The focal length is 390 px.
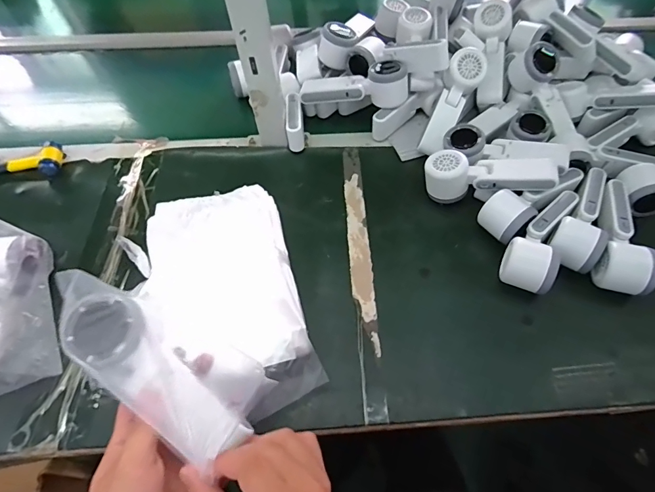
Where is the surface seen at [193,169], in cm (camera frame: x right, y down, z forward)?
(-19.1, -11.1, 58.7)

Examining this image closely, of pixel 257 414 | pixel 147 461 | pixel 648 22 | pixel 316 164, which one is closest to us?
pixel 147 461

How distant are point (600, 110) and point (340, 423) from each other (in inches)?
23.29

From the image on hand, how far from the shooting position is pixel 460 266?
1.591 feet

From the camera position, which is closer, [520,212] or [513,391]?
[513,391]

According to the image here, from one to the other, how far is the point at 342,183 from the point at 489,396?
33.9 cm

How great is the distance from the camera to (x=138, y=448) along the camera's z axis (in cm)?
28.3

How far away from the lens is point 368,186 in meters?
0.570

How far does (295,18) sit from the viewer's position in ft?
3.553

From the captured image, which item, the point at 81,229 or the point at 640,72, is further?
the point at 640,72

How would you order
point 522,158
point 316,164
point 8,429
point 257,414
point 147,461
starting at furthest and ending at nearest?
point 316,164 → point 522,158 → point 8,429 → point 257,414 → point 147,461

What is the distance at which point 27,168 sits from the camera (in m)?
0.610

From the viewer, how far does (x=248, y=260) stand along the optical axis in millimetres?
467

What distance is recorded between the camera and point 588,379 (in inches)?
15.78

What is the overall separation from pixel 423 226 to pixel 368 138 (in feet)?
0.615

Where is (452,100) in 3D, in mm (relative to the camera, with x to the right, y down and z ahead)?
(192, -220, 581)

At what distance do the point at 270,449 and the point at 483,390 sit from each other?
9.71 inches

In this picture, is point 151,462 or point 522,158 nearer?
point 151,462

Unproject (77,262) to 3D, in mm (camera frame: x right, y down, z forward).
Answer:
(-318, 21, 535)

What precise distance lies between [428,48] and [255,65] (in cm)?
25.4

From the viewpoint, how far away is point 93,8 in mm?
1583

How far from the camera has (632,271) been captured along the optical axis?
42.3cm

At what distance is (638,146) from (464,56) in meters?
0.317
